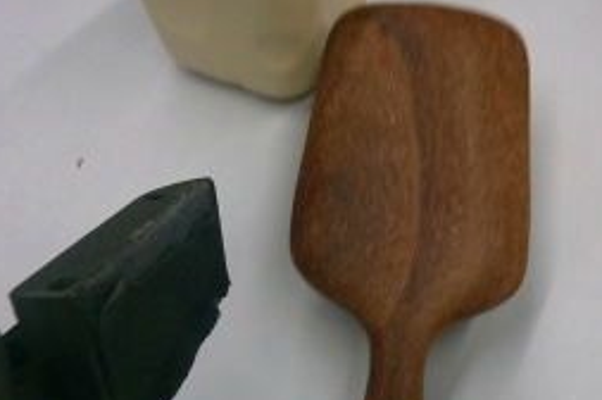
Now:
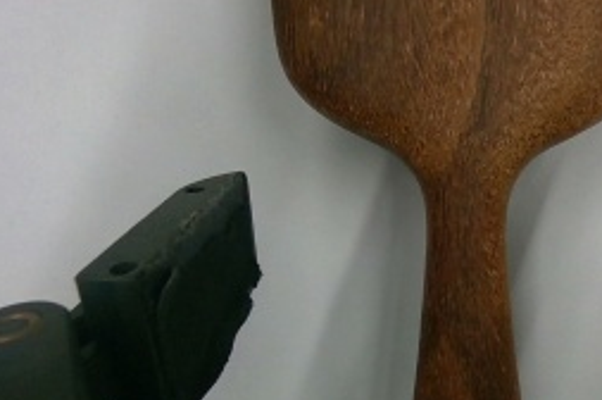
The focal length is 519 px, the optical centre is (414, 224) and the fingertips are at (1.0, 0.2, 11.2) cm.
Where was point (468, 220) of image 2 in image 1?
[396, 361]
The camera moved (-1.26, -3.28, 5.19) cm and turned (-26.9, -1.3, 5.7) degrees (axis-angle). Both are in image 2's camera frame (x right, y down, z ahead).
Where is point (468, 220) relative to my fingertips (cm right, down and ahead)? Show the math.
Same point in image 1: (396, 361)
Lens distortion: small
Without the rotation = (396, 361) rotated by (26.9, 1.3, -5.7) degrees = (409, 114)
Shift in y = 114 − 220 = -106 px
Pixels from centre = 114 − 224 = -110 px
Depth = (focal length × move down − pixels from centre × move ahead) ÷ shift = (519 × (-3.28) − (-110) × 5.19) ÷ (-106) = (-1702.32 − (-570.9)) ÷ (-106) = -1131.42 ÷ (-106) = 10.7 cm
Right of the camera = (x − centre x) × depth ÷ focal length = (468 − 414) × 10.7 ÷ 519 = 1.1 cm
Down from the camera = (y − centre y) × depth ÷ focal length = (220 − 224) × 10.7 ÷ 519 = -0.1 cm
Offset = (right, down, depth) − fingertips = (1.1, -0.1, 10.7) − (1.0, 0.2, 11.2) = (0.1, -0.3, -0.5) cm
Between the fingers? yes
